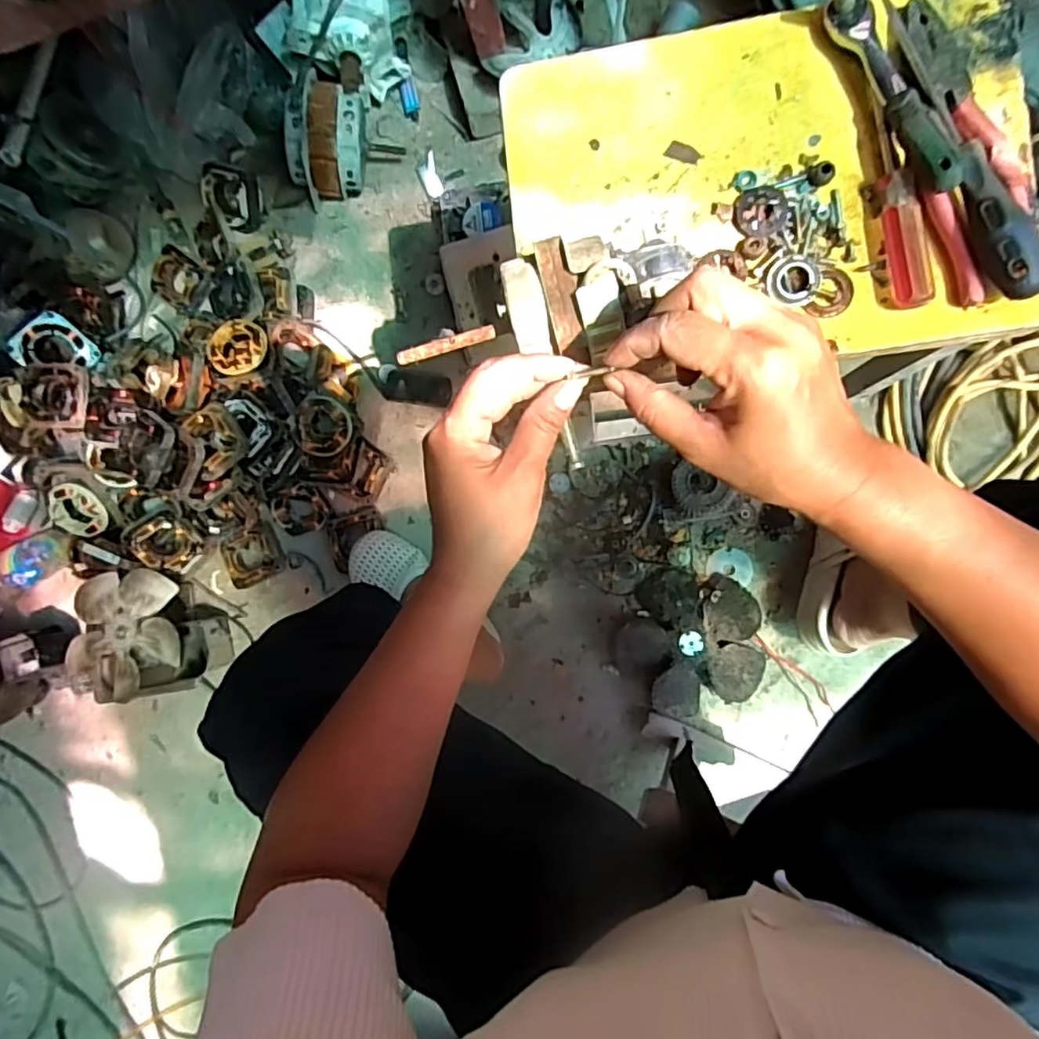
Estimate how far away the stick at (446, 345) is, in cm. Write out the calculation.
Edge pixels: (396, 360), (495, 330)
Real span ≈ 6.8 cm
Apparent span = sqrt((495 - 396)^2 + (360 - 330)^2) = 103 px
Focal length ≈ 620 px
Distance = focal length * real span / apparent span = 620 * 6.8 / 103 = 40.9 cm
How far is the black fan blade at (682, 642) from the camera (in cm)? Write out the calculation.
Edge pixels: (685, 570), (686, 720)
Real span ≈ 20.0 cm
Apparent span = sqrt((686 - 685)^2 + (720 - 570)^2) = 150 px
Distance = focal length * real span / apparent span = 620 * 20.0 / 150 = 82.7 cm
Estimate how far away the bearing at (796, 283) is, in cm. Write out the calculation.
Edge pixels: (764, 280), (821, 280)
Real span ≈ 3.8 cm
Apparent span = 821 - 764 = 57 px
Distance = focal length * real span / apparent span = 620 * 3.8 / 57 = 41.3 cm
